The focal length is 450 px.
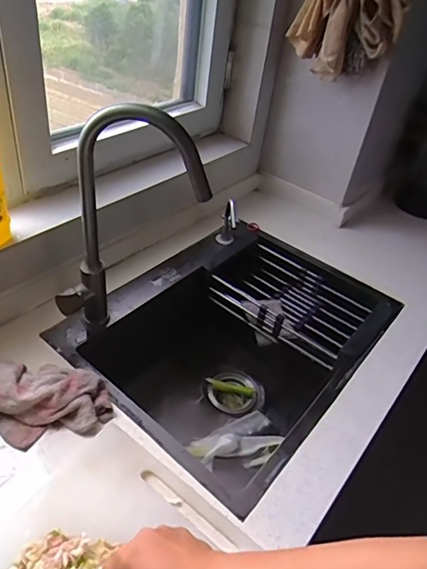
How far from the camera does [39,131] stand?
0.791 metres

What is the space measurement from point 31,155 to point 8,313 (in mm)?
294

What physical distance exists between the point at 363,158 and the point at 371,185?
112 mm

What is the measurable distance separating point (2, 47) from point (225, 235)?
59.5 centimetres

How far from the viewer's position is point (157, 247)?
1024mm

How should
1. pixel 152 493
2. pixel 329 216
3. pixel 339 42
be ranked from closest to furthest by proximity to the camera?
pixel 152 493 → pixel 339 42 → pixel 329 216

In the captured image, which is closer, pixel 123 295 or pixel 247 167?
pixel 123 295

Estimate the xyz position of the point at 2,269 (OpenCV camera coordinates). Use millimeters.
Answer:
(-392, -29, 819)

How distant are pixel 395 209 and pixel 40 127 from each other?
0.886 meters

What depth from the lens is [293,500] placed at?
2.088ft

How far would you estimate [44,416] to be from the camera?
648 mm

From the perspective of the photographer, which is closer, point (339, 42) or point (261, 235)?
point (339, 42)

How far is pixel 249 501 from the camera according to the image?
0.627 metres

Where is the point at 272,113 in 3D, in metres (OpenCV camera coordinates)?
(0.148, -0.426, 1.111)

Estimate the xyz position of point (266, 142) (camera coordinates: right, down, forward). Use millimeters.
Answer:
(141, -379, 1187)

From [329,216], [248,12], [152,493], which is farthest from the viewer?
[329,216]

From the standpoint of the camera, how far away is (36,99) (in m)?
0.754

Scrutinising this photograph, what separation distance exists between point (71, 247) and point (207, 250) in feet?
1.044

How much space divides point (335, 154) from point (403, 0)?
1.379ft

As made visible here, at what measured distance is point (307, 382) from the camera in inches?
46.94

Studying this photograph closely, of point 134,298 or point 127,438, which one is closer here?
point 127,438

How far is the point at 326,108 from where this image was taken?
0.976 metres

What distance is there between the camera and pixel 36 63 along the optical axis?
71.3 centimetres
